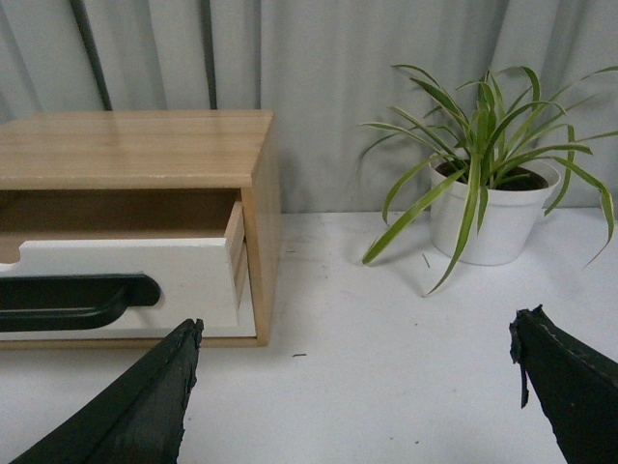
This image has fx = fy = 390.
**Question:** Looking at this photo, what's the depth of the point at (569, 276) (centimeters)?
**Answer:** 54.9 cm

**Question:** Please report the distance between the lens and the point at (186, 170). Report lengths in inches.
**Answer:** 13.3 in

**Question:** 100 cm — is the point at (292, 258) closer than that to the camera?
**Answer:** yes

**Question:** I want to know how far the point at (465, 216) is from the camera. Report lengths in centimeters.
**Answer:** 47.3 cm

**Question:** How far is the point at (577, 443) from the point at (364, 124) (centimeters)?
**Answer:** 53.3 cm

